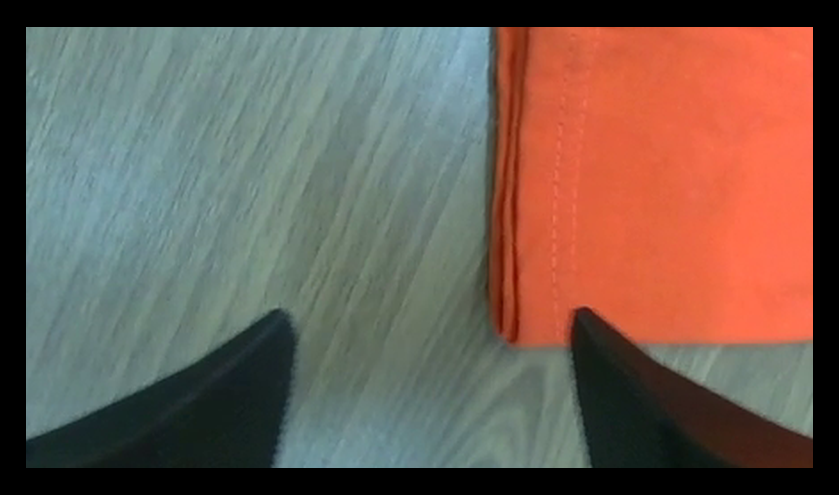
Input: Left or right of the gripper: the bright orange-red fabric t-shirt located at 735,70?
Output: right
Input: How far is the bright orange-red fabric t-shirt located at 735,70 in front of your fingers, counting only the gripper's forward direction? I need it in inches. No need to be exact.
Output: 3
